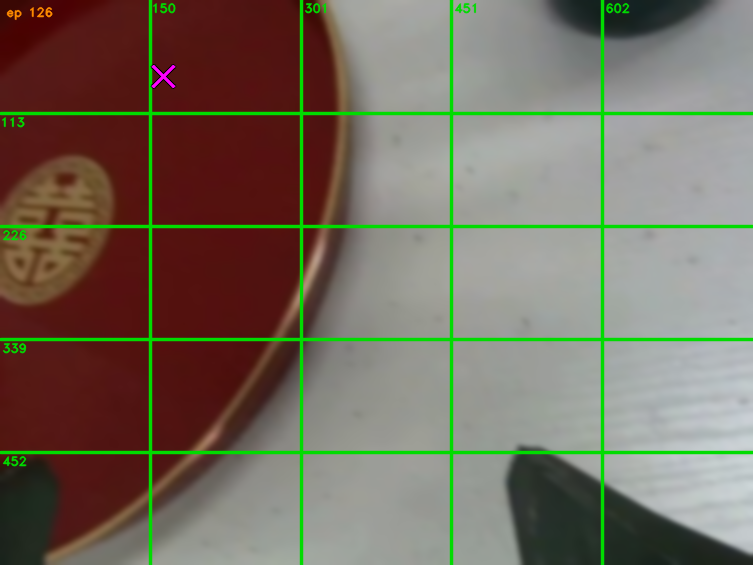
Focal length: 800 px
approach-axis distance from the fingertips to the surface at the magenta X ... 23.6 cm
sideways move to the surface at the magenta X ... 5.5 cm left
